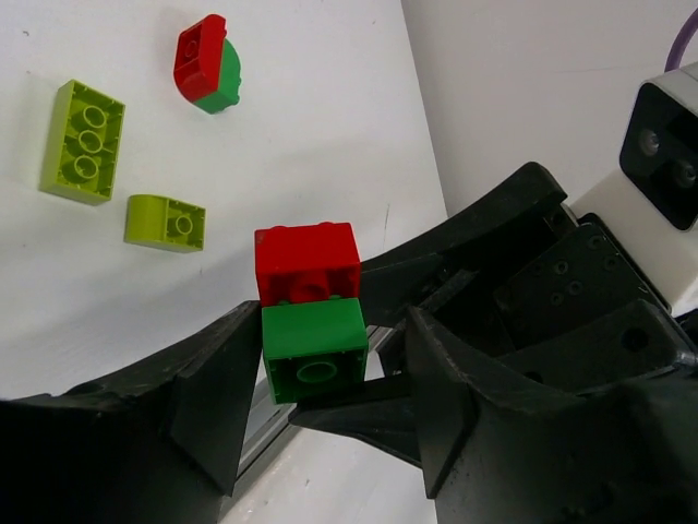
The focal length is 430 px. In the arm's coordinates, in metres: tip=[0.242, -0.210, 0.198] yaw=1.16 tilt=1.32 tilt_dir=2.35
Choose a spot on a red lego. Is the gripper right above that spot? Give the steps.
Red lego: pixel (303, 262)
Spot straight below the gripper: (76, 332)
Error right in the picture ≈ -0.022 m (measured in the arm's xy plane; from this camera angle, the point appears right of the landing spot)
Error up in the picture ≈ 0.013 m
Picture right, in the arm's axes = (cos(yaw), sin(yaw)) = (cos(1.16), sin(1.16)) = (0.399, 0.917)
Picture up, in the arm's axes = (-sin(yaw), cos(yaw)) = (-0.917, 0.399)
Move = error right × picture right + error up × picture up = -0.022 × (0.399, 0.917) + 0.013 × (-0.917, 0.399) = (-0.021, -0.015) m
Goal = tip + move = (0.242, -0.210) + (-0.021, -0.015) = (0.221, -0.225) m
Length of the move = √((-0.021)² + (-0.015)²) = 0.026 m
Lined up (within 0.02 m)? 0.026 ≥ 0.02, so no
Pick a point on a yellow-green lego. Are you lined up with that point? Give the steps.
Yellow-green lego: pixel (79, 169)
Spot straight below the gripper: (76, 332)
Error right in the picture ≈ -0.021 m
Error up in the picture ≈ 0.090 m
Picture right, in the arm's axes = (cos(yaw), sin(yaw)) = (cos(1.16), sin(1.16)) = (0.399, 0.917)
Picture up, in the arm's axes = (-sin(yaw), cos(yaw)) = (-0.917, 0.399)
Move = error right × picture right + error up × picture up = -0.021 × (0.399, 0.917) + 0.090 × (-0.917, 0.399) = (-0.091, 0.017) m
Goal = tip + move = (0.242, -0.210) + (-0.091, 0.017) = (0.151, -0.193) m
Length of the move = √((-0.091)² + 0.017²) = 0.093 m
Lined up (within 0.02 m)? 0.093 ≥ 0.02, so no
